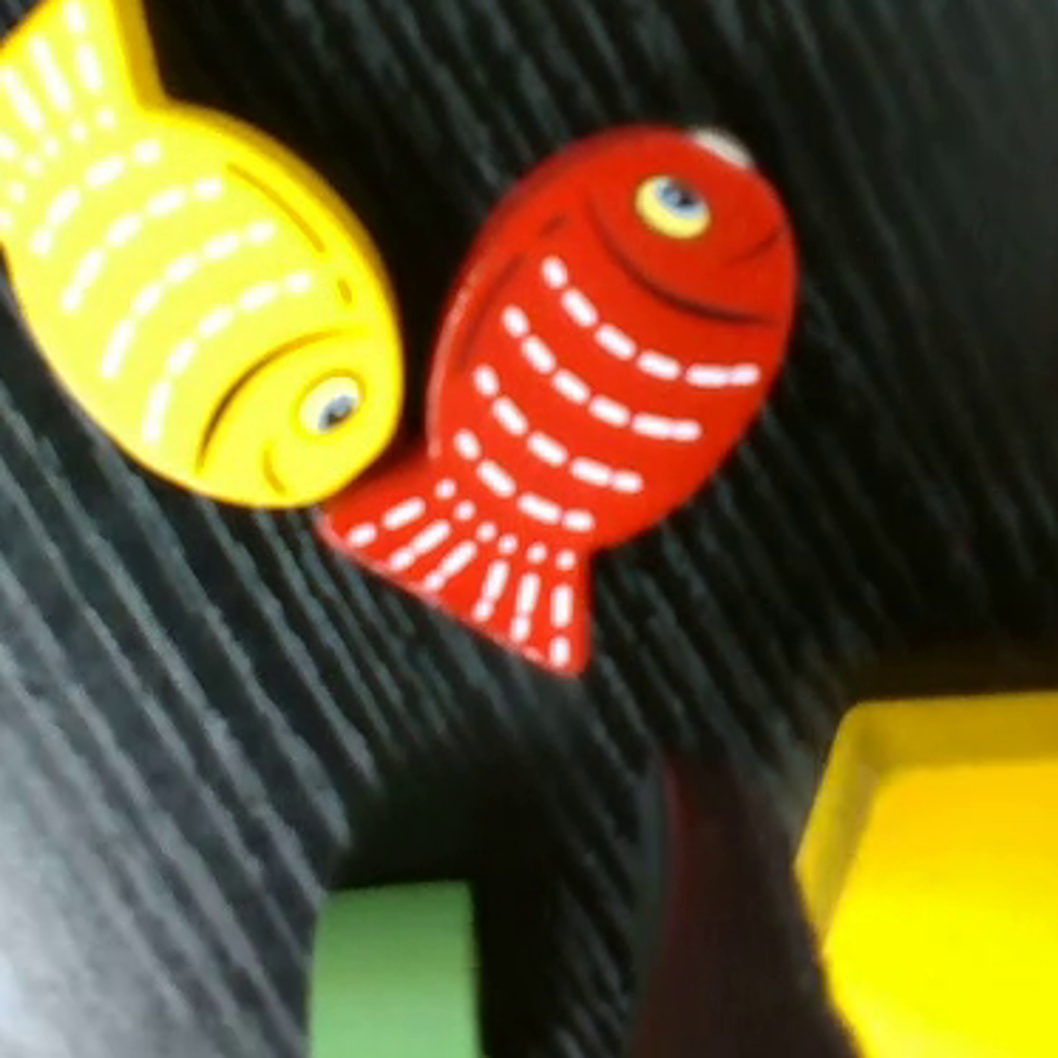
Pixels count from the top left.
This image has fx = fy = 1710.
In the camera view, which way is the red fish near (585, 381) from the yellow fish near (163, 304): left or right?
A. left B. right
B
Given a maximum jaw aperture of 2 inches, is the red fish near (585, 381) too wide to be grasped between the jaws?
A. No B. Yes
A
